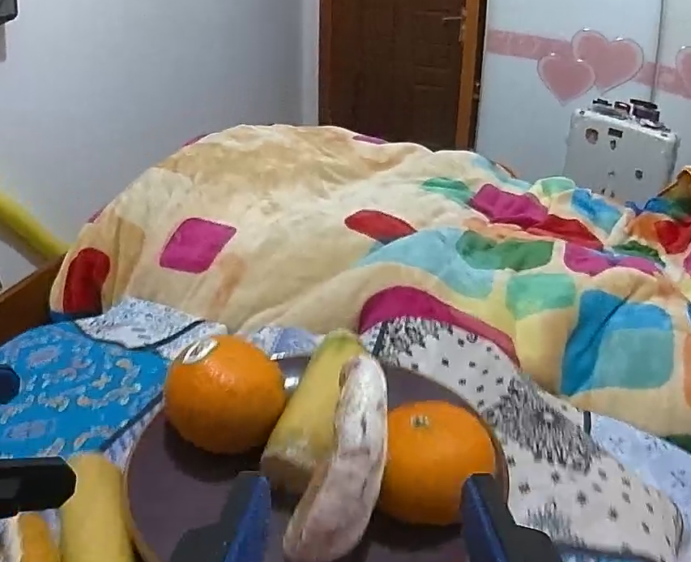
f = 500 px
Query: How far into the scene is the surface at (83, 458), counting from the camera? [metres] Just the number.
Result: 0.218
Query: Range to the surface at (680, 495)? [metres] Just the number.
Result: 0.341
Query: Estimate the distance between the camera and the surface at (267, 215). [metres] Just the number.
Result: 0.652
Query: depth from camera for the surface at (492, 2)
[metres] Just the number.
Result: 1.681
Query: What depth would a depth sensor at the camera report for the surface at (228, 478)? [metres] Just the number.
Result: 0.243
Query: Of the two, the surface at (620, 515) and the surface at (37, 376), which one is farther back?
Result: surface at (37, 376)
